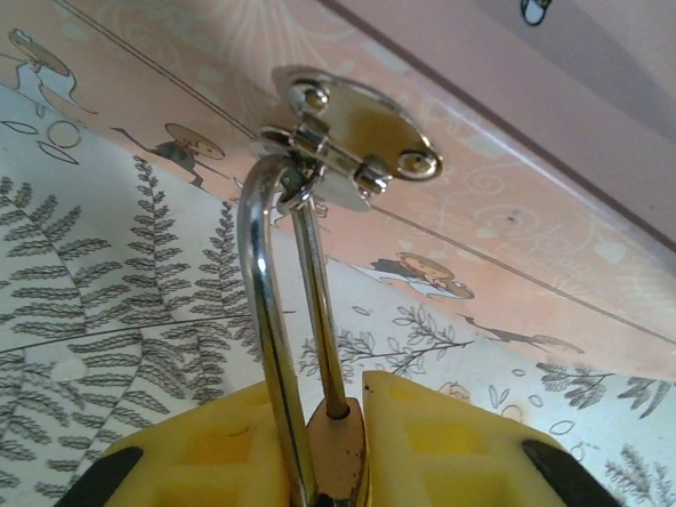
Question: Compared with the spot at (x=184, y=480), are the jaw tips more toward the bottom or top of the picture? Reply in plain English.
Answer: The jaw tips are closer to the top edge than the spot at (x=184, y=480).

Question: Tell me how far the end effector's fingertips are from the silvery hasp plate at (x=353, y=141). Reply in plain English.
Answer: Around 58 millimetres to the silvery hasp plate at (x=353, y=141).

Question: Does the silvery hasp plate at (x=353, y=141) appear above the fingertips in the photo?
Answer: Yes.

